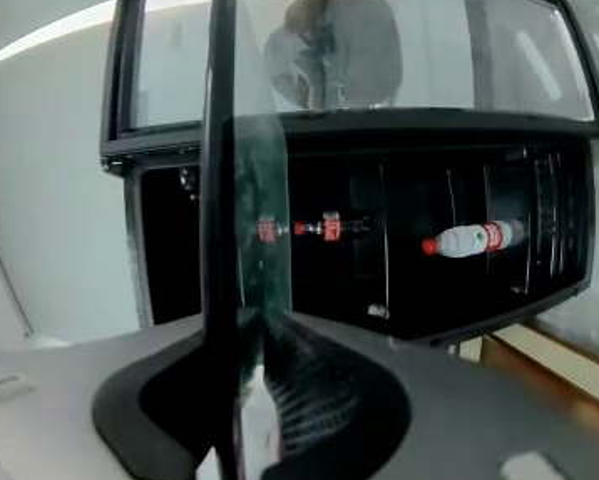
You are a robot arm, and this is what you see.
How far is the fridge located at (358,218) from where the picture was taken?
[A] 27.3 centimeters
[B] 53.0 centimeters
[B] 53.0 centimeters
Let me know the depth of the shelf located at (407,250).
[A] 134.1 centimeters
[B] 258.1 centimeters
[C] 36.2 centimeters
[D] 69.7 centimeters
[D] 69.7 centimeters
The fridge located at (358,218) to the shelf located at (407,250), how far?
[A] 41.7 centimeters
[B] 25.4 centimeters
[B] 25.4 centimeters
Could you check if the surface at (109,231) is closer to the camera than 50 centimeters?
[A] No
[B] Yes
[A] No
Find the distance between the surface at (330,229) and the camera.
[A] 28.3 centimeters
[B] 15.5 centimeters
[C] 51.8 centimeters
[C] 51.8 centimeters
